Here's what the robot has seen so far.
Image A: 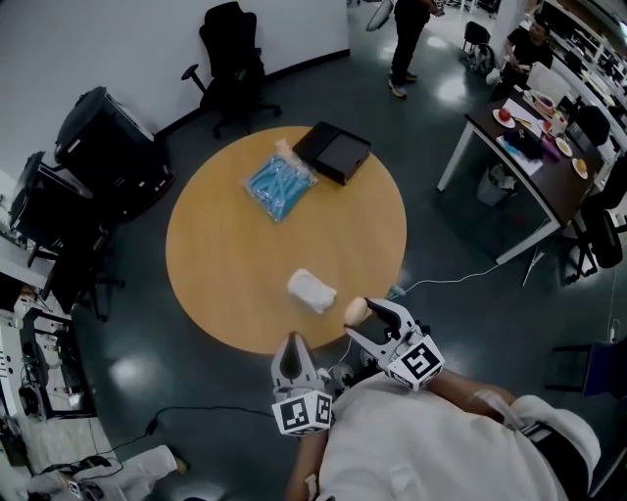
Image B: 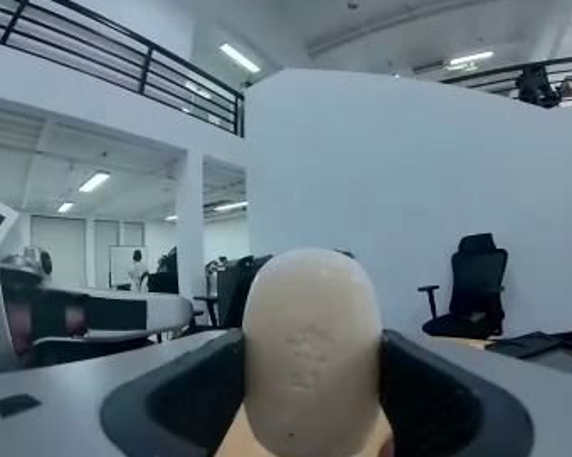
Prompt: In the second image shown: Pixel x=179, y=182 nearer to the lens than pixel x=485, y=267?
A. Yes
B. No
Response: B

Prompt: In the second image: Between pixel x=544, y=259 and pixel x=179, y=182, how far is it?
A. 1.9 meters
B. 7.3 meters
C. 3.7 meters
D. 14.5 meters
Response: C

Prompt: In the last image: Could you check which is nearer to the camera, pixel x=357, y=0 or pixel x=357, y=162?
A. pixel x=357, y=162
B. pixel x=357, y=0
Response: A

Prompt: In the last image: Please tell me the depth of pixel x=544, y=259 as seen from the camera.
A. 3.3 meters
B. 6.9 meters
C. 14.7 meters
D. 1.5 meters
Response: D

